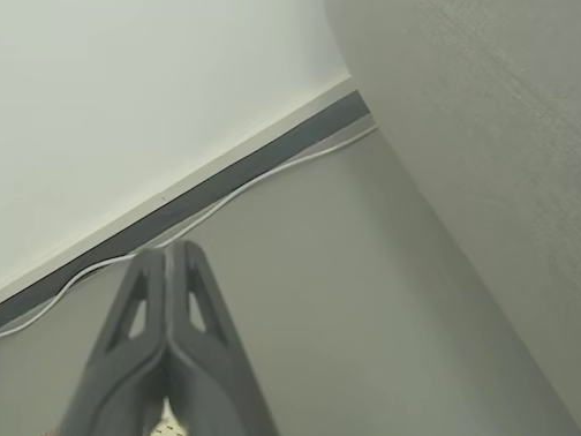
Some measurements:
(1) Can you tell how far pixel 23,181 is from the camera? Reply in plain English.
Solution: It's roughly 28.2 inches from the lens.
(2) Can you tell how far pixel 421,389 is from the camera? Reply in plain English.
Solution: It's roughly 21.4 inches from the lens.
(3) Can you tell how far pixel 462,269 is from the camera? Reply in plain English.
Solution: It's roughly 23.3 inches from the lens.
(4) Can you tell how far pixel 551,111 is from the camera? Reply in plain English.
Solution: It's roughly 9.4 inches from the lens.
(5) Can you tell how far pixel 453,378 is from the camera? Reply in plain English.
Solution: It's roughly 21.2 inches from the lens.
